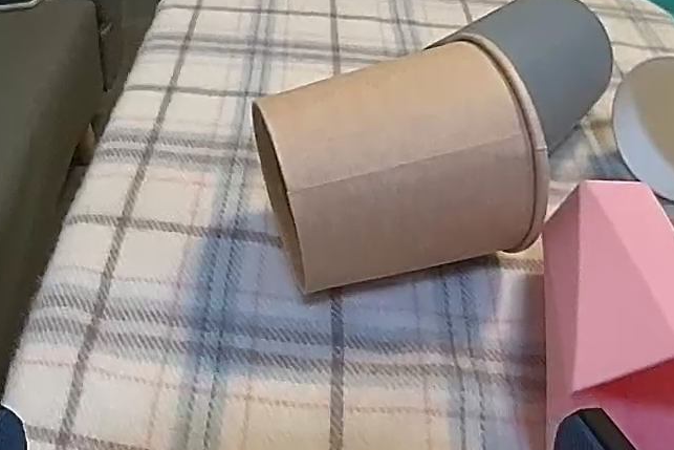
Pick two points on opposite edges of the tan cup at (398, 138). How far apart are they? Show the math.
Real size ≈ 7.4 cm
Edges: (380, 63), (431, 267)
Apparent size = √((431 − 380)² + (267 − 63)²) = 210 px
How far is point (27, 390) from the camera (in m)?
0.218
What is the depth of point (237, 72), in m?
0.360
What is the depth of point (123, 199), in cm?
28.7
